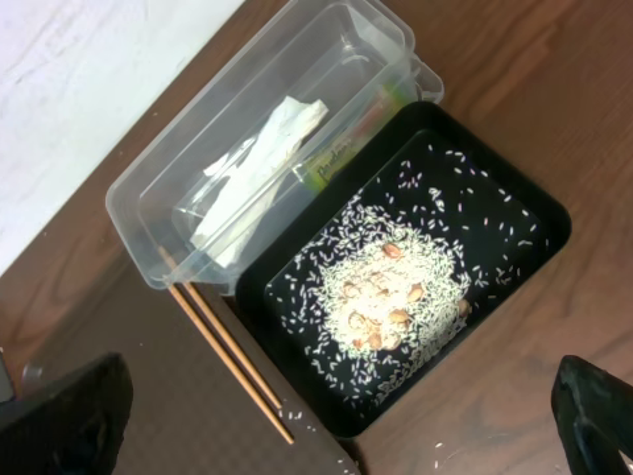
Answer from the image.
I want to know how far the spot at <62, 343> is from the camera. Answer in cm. 56.4 cm
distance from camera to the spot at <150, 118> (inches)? 22.8 in
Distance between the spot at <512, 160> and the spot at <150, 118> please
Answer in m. 0.455 m
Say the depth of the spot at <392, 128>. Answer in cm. 40.7 cm
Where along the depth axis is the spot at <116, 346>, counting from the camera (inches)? 20.8 in
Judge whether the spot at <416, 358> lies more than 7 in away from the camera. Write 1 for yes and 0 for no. 1
